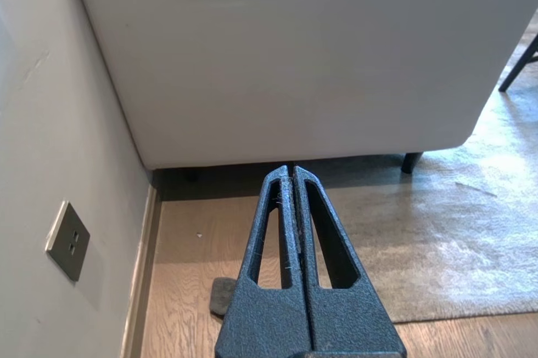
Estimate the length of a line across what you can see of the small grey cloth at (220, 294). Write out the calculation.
Real size ~ 8.4 cm
Opposite edges: (214, 314), (226, 277)
Size in pixels = sqrt((226 - 214)**2 + (314 - 277)**2) = 39 px
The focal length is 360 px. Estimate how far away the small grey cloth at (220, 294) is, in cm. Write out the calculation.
Depth = focal length * real size / size in pixels = 360 * 8.4 / 39 = 77.5 cm
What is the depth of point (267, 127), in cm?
83.5
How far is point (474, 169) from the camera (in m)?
1.091
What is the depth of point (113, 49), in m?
0.666
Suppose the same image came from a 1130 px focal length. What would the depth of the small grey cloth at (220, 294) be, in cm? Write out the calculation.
Depth = focal length * real size / size in pixels = 1130 * 8.4 / 39 = 243.4 cm
